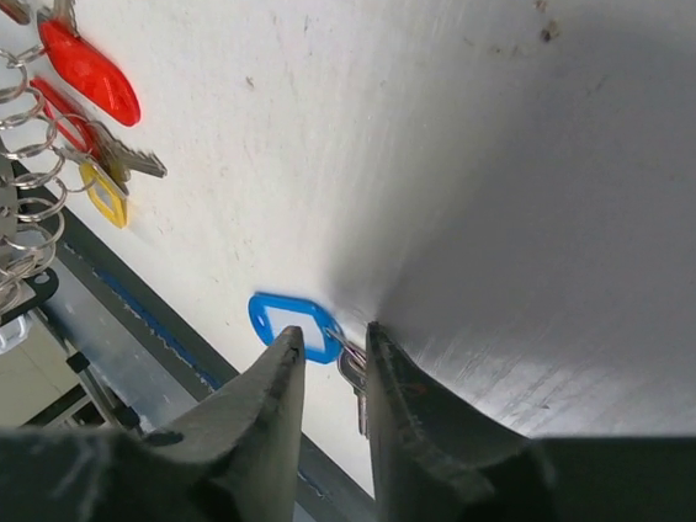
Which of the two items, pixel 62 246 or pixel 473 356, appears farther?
pixel 62 246

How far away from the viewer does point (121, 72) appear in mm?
165

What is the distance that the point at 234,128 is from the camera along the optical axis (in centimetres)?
13.9

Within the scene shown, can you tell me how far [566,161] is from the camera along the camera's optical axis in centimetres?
8.2

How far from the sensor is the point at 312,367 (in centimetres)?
19.5

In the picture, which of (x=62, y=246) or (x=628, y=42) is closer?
(x=628, y=42)

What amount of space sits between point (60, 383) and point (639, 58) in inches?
121.61

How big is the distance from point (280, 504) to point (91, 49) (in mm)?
150

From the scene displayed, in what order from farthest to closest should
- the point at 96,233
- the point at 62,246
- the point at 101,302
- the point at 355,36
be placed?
the point at 101,302, the point at 62,246, the point at 96,233, the point at 355,36

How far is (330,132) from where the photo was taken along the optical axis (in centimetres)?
11.5

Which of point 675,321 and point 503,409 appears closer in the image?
point 675,321

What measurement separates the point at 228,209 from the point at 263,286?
0.101ft

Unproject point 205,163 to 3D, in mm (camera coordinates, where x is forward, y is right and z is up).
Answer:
(162, -44, 30)

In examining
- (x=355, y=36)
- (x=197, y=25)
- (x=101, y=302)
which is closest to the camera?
(x=355, y=36)

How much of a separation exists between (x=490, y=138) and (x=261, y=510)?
67 mm

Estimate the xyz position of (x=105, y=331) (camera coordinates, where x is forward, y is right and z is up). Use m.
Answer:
(0.499, -0.231, -0.067)

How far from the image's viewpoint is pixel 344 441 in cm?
22.6

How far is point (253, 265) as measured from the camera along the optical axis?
182 millimetres

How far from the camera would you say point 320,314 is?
165 mm

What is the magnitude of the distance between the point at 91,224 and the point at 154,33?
0.614 ft

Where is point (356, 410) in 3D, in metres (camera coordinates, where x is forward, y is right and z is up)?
(0.197, 0.003, -0.056)

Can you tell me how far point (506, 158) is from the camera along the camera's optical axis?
8.9 centimetres

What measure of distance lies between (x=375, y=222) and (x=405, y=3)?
0.050 m
